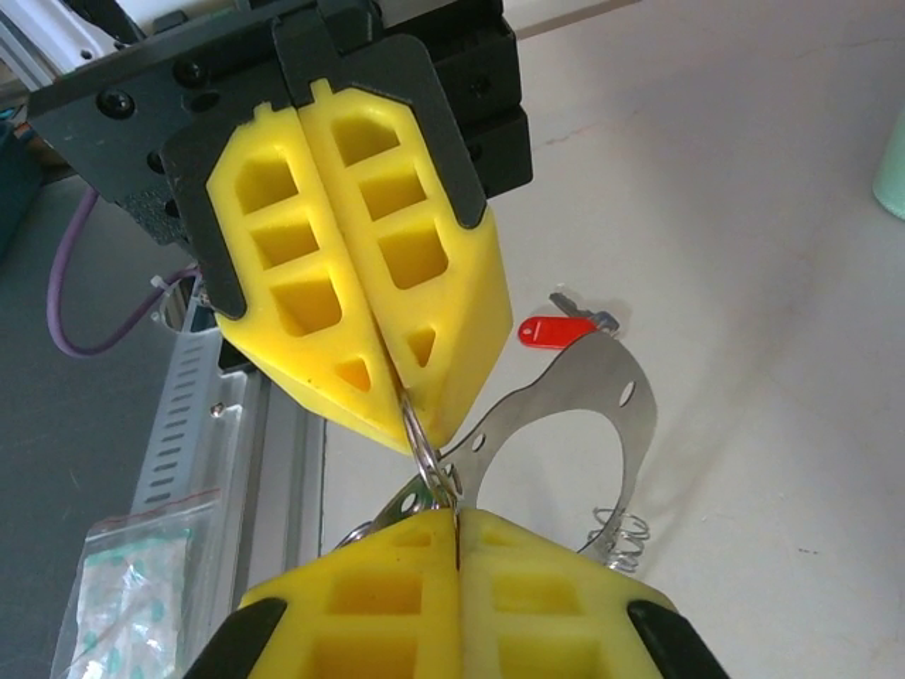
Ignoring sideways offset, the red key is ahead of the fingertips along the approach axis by 23.7 cm.
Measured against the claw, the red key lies right.
